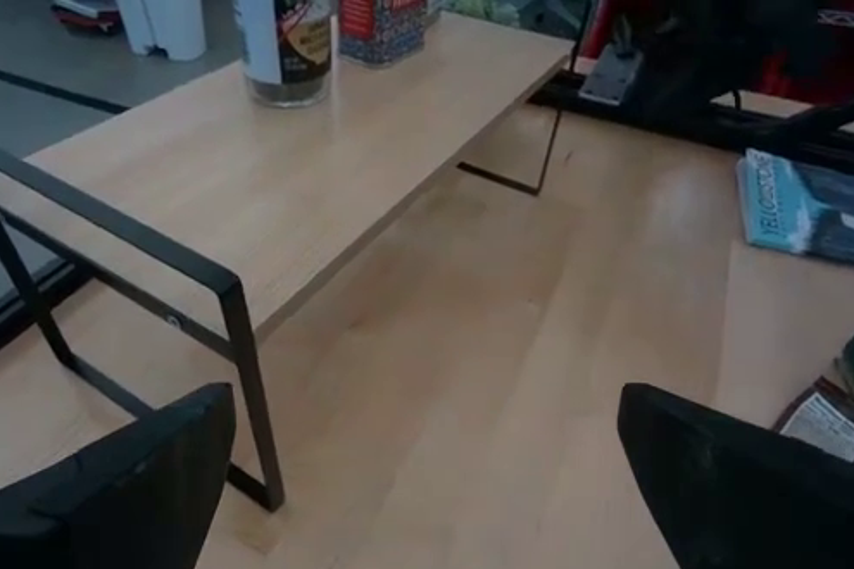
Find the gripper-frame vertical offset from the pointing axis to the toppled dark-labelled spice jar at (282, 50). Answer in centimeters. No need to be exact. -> Move the gripper 9 cm up.
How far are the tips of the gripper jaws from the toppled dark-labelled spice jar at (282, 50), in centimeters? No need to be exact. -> Around 30 cm, I'd say.
